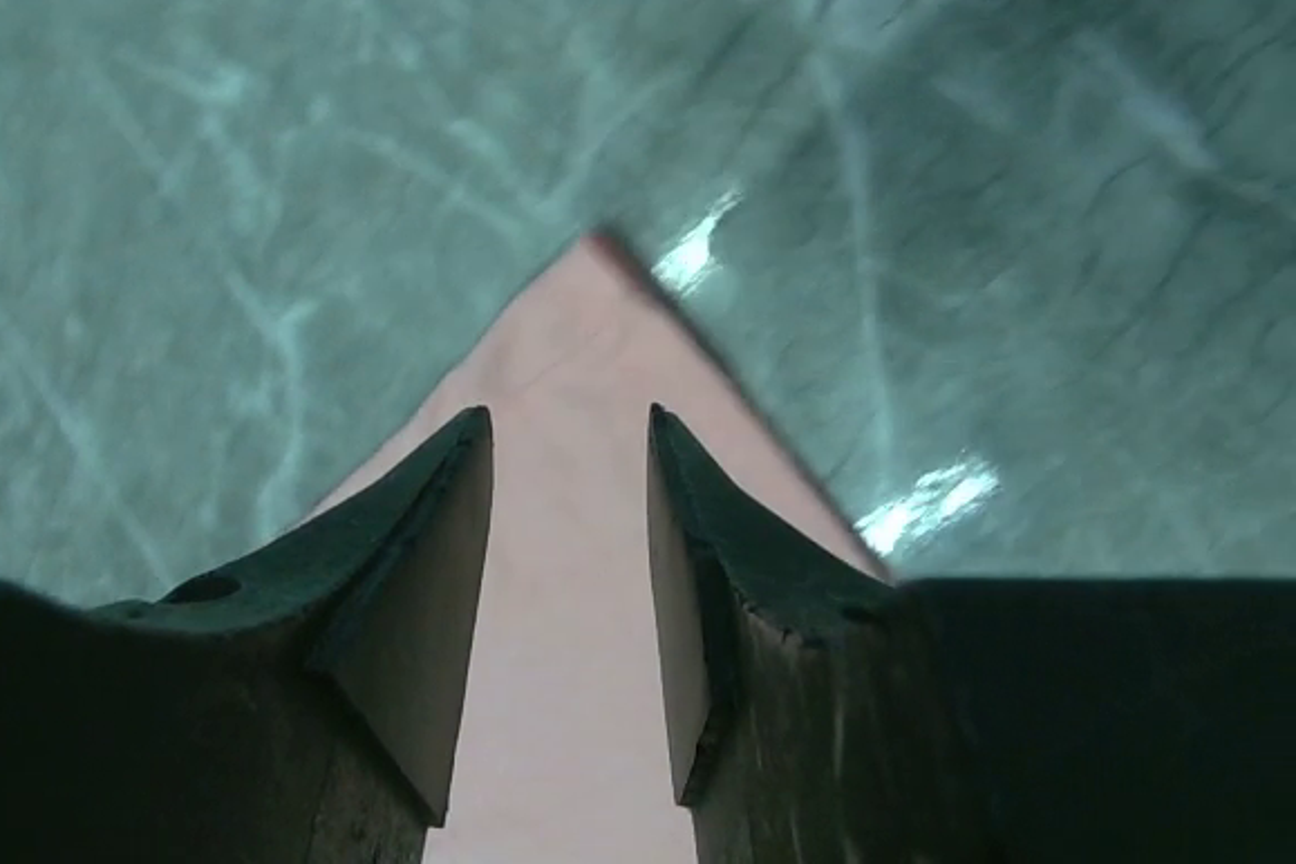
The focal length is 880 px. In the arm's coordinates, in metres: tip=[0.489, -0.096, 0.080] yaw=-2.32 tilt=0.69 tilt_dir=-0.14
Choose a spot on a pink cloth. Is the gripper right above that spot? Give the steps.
Pink cloth: at (562, 762)
Spot straight below the gripper: (695, 322)
Gap right in the image ≈ -0.038 m
Gap up in the image ≈ -0.149 m
Image right, in the arm's axes = (cos(yaw), sin(yaw)) = (cos(-2.32), sin(-2.32)) = (-0.681, -0.732)
Image up, in the arm's axes = (-sin(yaw), cos(yaw)) = (0.732, -0.681)
Move = gap right × image right + gap up × image up = -0.038 × (-0.681, -0.732) + (-0.149) × (0.732, -0.681) = (-0.083, 0.129) m
Target = tip + move = (0.489, -0.096) + (-0.083, 0.129) = (0.406, 0.033) m
Distance to move = √((-0.083)² + 0.129²) = 0.153 m
Lined up (within 0.02 m)? 0.153 ≥ 0.02, so no
